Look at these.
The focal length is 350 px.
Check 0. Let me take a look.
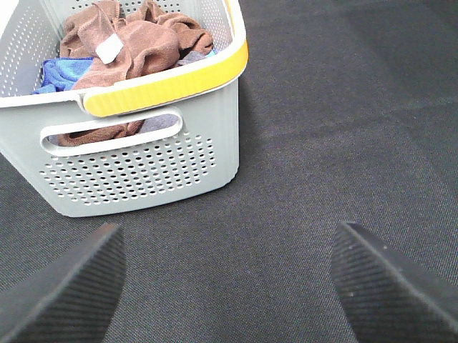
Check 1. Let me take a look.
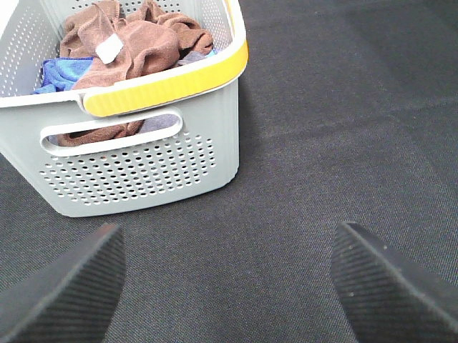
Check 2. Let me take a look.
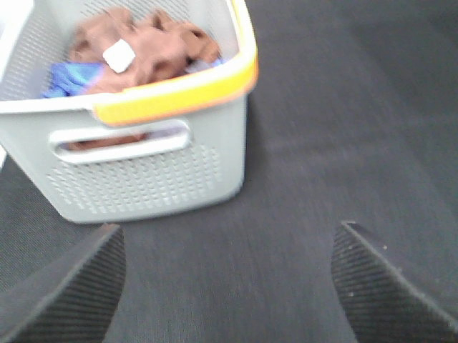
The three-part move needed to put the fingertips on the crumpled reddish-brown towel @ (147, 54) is 0.11 m left, 0.03 m up and 0.41 m forward.
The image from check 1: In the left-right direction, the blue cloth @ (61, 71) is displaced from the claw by 0.22 m left.
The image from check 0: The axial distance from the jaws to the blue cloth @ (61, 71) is 0.38 m.
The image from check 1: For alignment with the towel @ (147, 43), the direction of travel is left.
